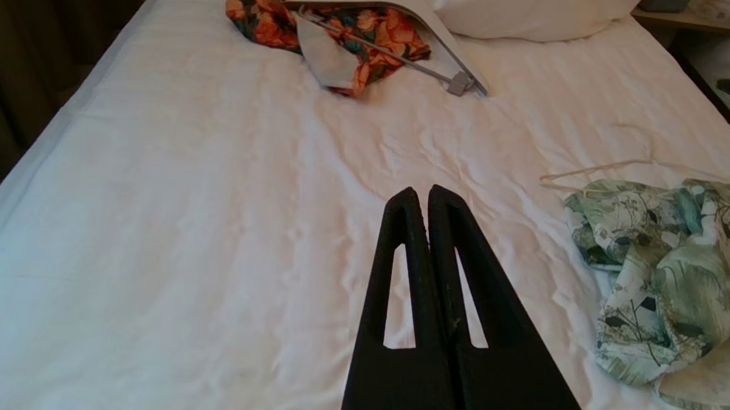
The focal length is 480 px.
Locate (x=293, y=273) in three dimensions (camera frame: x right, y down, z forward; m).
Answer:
(-0.076, 0.074, 0.509)

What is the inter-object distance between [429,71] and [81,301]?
27.30 inches

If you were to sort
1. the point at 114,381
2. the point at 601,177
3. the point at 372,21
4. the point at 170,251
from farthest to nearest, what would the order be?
the point at 372,21 > the point at 601,177 > the point at 170,251 > the point at 114,381

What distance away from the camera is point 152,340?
1.387 feet

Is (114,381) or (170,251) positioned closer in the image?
(114,381)

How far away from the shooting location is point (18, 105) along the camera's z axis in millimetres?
1338

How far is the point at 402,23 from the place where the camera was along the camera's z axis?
3.132 ft

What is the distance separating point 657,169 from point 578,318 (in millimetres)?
374

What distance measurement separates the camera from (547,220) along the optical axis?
0.643m

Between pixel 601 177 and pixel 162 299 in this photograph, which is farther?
pixel 601 177

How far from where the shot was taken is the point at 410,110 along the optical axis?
808 mm

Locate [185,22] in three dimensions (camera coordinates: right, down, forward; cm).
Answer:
(-33.3, -33.9, 91.1)

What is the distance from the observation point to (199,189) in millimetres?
578

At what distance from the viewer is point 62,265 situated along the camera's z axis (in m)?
0.465

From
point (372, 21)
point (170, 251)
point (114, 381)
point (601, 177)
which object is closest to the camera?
point (114, 381)

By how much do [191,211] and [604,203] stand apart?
51.4cm

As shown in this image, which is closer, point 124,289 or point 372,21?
point 124,289

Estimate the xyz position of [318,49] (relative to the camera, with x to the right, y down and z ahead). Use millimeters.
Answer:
(-82, -276, 861)

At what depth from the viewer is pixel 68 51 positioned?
5.472 ft

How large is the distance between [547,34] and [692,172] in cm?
45.0

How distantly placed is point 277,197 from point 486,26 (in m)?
0.646

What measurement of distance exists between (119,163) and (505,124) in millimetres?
584

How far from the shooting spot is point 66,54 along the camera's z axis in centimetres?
164.9
